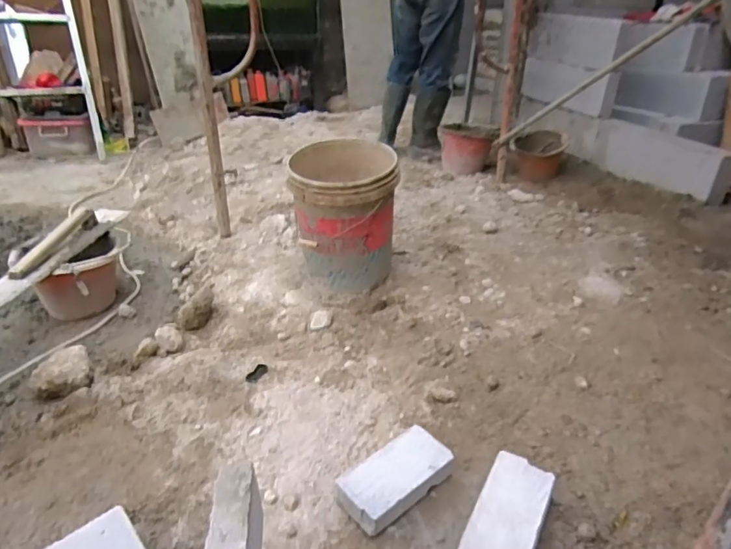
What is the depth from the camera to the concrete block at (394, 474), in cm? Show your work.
Edges: (347, 513), (438, 440)
Real size parallel to the image plane: about 20.3 cm
Size in the image = sqrt((438 - 347)^2 + (513 - 440)^2) = 117 px
Focal length: about 510 px
Distance from the camera = focal length * real size / size in the image = 510 * 20.3 / 117 = 88.5 cm
